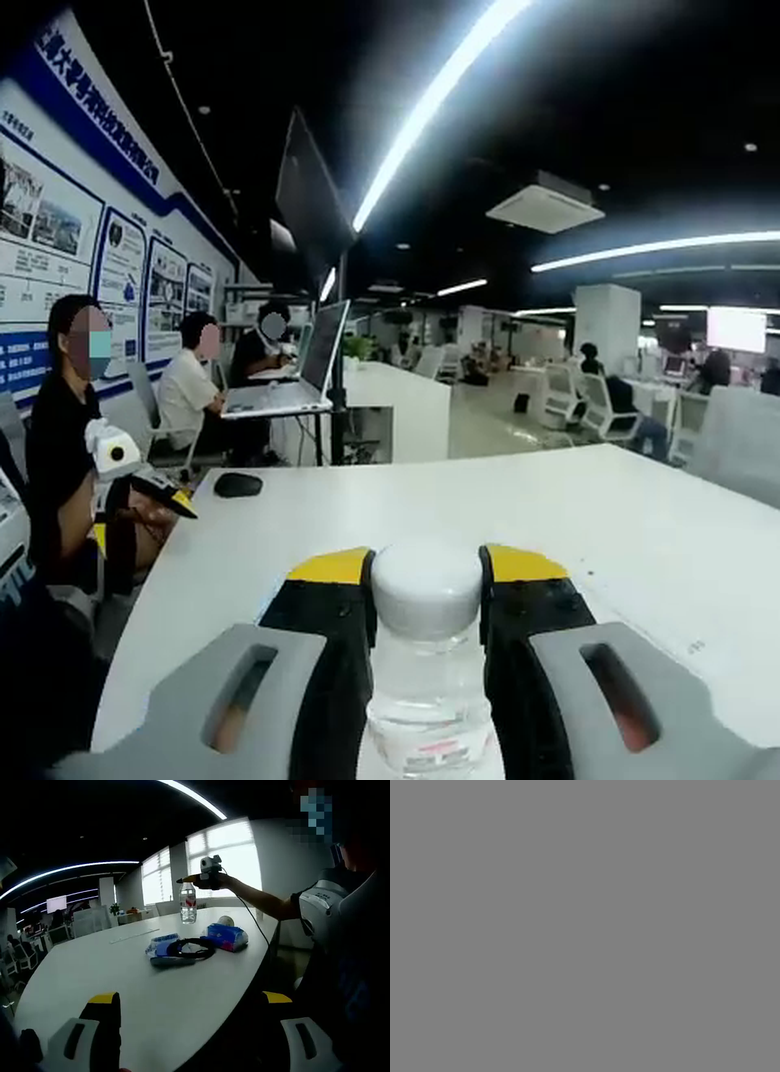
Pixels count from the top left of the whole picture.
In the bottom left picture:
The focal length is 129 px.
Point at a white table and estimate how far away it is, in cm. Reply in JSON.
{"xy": [122, 981], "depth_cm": 23.2}
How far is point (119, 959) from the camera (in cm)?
34.1
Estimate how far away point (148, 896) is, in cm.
442.8
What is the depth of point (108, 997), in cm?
7.8
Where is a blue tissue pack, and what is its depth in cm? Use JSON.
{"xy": [226, 937], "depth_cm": 36.6}
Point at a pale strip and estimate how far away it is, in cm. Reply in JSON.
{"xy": [131, 936], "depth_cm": 60.8}
